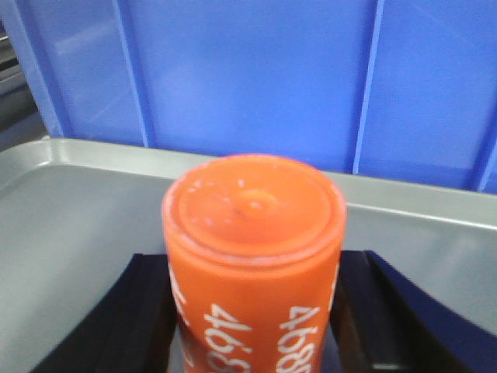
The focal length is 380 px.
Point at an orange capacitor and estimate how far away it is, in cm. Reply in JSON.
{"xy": [254, 223], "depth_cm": 8.1}
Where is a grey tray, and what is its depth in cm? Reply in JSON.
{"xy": [80, 201], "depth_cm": 23.7}
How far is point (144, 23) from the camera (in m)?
0.224
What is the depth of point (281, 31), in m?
0.208
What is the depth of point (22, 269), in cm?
19.2
